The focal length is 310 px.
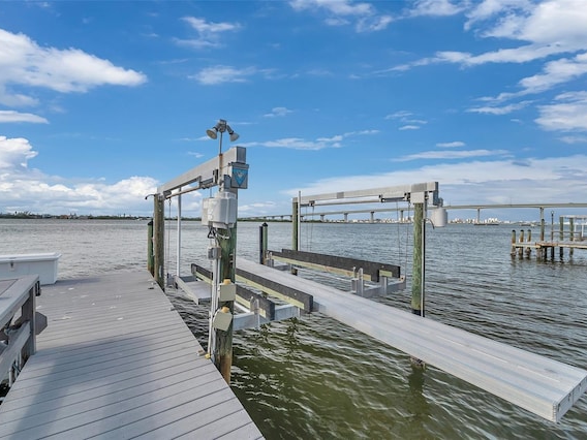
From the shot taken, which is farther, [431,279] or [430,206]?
[431,279]

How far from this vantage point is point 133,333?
4.93 metres

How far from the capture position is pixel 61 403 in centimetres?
308

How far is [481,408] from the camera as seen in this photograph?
15.7 ft

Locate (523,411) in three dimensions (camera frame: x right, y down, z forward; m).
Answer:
(3.48, 2.91, 4.76)

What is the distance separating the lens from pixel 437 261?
20.2 m

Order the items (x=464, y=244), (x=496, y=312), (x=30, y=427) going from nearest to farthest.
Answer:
(x=30, y=427) → (x=496, y=312) → (x=464, y=244)

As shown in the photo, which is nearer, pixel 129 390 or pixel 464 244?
pixel 129 390

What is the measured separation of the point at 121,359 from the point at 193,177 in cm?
327

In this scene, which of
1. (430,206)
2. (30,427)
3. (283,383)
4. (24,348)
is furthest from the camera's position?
(430,206)

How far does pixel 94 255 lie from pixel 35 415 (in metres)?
21.3

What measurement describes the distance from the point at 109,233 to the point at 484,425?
5400 centimetres

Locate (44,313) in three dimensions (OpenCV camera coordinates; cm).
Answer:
(-479, 181, 584)

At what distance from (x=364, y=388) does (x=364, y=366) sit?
797 millimetres

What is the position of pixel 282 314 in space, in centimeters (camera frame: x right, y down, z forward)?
(-18, 155, 504)

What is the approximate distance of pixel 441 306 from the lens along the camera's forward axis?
391 inches

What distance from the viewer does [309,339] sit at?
23.5 feet

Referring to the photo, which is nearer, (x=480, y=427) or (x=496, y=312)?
(x=480, y=427)

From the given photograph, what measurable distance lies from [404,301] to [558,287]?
8.23 metres

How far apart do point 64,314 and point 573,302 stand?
49.6 feet

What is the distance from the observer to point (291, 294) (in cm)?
533

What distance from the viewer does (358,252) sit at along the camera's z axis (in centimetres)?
2566

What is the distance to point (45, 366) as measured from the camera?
12.6 feet
